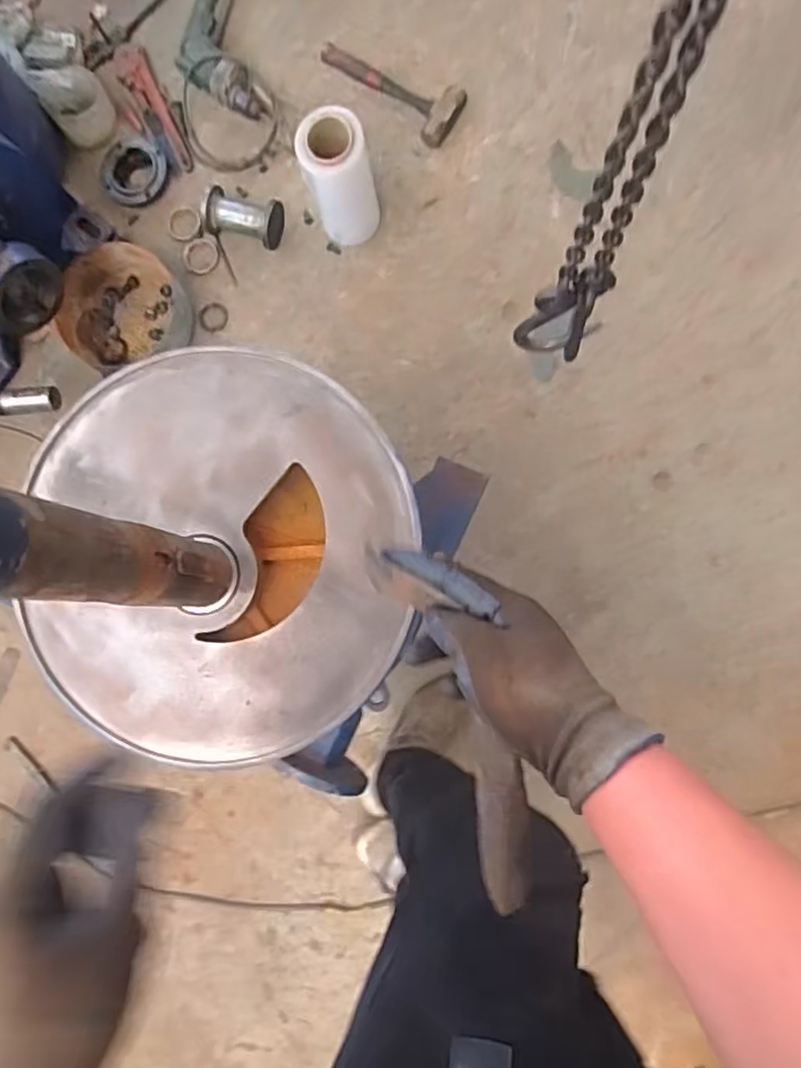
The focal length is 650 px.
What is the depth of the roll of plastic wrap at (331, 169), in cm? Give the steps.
Edge pixels: (321, 106), (352, 247)
Real size across the view ≈ 27.6 cm
Size in the image = √((352 − 321)² + (247 − 106)²) = 144 px
Depth = focal length × real size / size in the image = 650 × 27.6 / 144 = 124.6 cm
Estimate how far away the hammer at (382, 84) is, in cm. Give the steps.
Edge pixels: (326, 44), (445, 140)
Real size across the view ≈ 31.7 cm
Size in the image = √((445 − 326)² + (140 − 44)²) = 153 px
Depth = focal length × real size / size in the image = 650 × 31.7 / 153 = 134.7 cm
